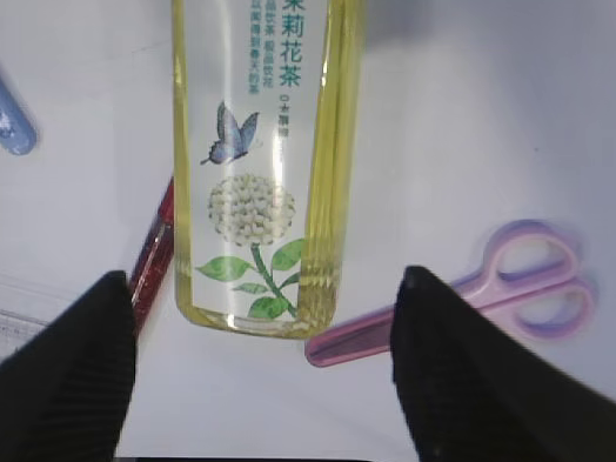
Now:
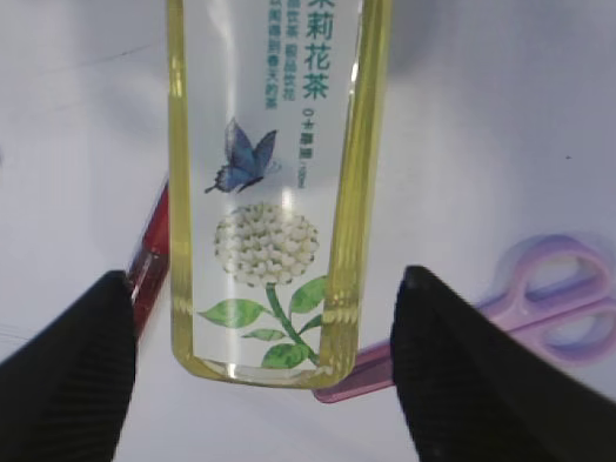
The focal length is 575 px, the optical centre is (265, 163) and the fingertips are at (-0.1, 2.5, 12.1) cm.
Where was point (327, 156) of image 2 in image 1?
[300, 135]
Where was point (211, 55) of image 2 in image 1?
[204, 49]
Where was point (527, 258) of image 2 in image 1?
[500, 240]
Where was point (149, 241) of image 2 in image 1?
[163, 213]
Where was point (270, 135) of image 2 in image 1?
[253, 116]
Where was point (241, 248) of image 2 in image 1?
[230, 212]
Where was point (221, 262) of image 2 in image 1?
[214, 224]
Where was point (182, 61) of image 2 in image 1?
[182, 54]
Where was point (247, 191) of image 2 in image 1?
[235, 163]
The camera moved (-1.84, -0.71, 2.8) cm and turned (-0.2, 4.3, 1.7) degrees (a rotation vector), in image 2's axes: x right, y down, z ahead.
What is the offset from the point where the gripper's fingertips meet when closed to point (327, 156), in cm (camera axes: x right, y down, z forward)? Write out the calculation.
Match in image 1: (300, 135)
Lens distortion: small
Without the rotation = (300, 135) rotated by (0.2, -4.3, -1.7) degrees = (256, 133)
Parallax in x = 256 - 327 = -71 px
Pixels from centre = 256 - 265 = -9 px
Depth = (focal length * move right - pixels from centre * move ahead) / parallax = (575 * (-1.84) - (-9) * 2.8) / (-71) = (-1058 - (-25.2)) / (-71) = -1032.8 / (-71) = 14.5 cm
Right of the camera = (x - centre x) * depth / focal length = (327 - 265) * 14.5 / 575 = 1.6 cm
Down from the camera = (y - centre y) * depth / focal length = (156 - 163) * 14.5 / 575 = -0.2 cm
Offset = (right, down, depth) - fingertips = (1.6, -0.2, 14.5) - (-0.1, 2.5, 12.1) = (1.7, -2.7, 2.4) cm
Is that point where the fingertips would close? no
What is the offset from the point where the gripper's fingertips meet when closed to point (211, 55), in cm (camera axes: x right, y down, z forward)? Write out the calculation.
Match in image 1: (204, 49)
Lens distortion: small
Without the rotation = (204, 49) rotated by (0.2, -4.3, -1.7) degrees = (156, 48)
Parallax in x = 156 - 211 = -55 px
Pixels from centre = 156 - 265 = -109 px
Depth = (focal length * move right - pixels from centre * move ahead) / parallax = (575 * (-1.84) - (-109) * 2.8) / (-55) = (-1058 - (-305.2)) / (-55) = -752.8 / (-55) = 13.7 cm
Right of the camera = (x - centre x) * depth / focal length = (211 - 265) * 13.7 / 575 = -1.3 cm
Down from the camera = (y - centre y) * depth / focal length = (55 - 163) * 13.7 / 575 = -2.6 cm
Offset = (right, down, depth) - fingertips = (-1.3, -2.6, 13.7) - (-0.1, 2.5, 12.1) = (-1.2, -5.1, 1.6) cm
Is that point where the fingertips would close? no
